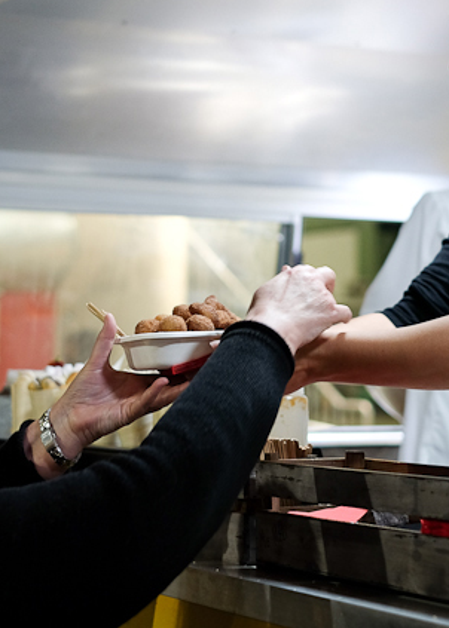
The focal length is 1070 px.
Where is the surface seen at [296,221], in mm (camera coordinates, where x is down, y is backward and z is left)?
(-465, -5405, -363)

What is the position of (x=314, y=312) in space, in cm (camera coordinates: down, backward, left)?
(0, -129, -11)

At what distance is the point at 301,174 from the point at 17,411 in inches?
106

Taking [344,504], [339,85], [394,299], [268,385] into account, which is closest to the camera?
[268,385]

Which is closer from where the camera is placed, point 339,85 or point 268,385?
point 268,385

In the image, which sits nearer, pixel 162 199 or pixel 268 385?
pixel 268 385

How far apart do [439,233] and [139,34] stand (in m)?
1.51

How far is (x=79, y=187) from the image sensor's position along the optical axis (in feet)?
16.1

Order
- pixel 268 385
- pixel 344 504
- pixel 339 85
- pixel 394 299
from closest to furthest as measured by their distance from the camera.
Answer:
pixel 268 385, pixel 344 504, pixel 394 299, pixel 339 85

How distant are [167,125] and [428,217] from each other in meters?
1.40

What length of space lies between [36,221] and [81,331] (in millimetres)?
557

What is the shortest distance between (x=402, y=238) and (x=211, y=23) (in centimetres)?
122

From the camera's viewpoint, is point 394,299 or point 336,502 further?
point 394,299

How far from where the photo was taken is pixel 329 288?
1.45m

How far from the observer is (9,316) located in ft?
16.0

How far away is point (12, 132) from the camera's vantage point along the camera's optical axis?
466 centimetres

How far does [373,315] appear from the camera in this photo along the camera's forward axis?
195cm

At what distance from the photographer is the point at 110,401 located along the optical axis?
158 centimetres

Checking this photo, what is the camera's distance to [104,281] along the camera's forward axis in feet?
16.7

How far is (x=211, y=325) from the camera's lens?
1.64 m

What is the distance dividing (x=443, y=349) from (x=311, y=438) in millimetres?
3671

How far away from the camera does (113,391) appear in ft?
5.23

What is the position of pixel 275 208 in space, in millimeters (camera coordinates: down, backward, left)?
(-527, -5340, -256)
